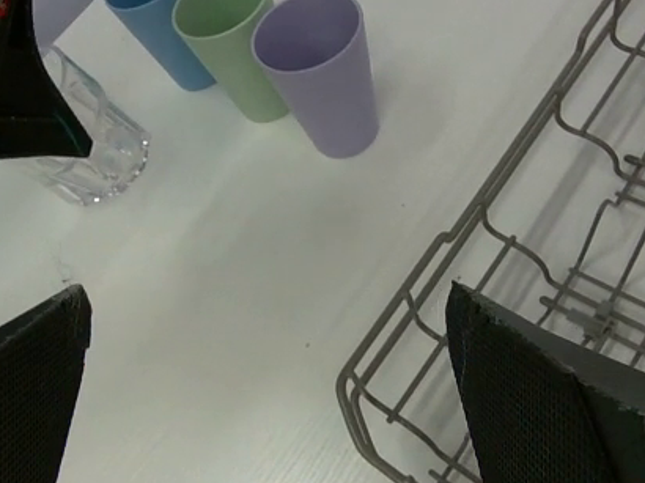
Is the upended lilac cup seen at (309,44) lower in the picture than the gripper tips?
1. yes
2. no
2.
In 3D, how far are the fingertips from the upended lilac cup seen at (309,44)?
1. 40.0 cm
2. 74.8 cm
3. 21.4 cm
1.
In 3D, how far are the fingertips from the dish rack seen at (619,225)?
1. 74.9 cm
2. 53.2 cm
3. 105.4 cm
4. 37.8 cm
4.
